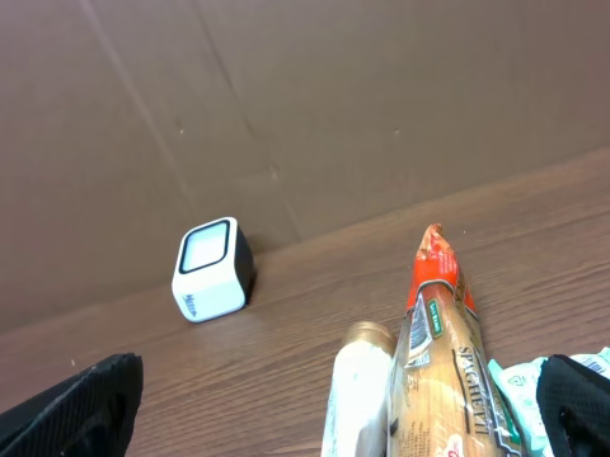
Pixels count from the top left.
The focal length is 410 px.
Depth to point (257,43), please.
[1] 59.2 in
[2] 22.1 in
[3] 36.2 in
2

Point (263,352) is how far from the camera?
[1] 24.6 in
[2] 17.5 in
2

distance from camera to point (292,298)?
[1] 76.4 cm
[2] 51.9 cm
2

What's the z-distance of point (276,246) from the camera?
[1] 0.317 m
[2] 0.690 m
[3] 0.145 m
2

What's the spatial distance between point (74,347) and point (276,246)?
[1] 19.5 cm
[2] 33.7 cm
2

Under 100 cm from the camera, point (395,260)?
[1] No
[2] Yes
2

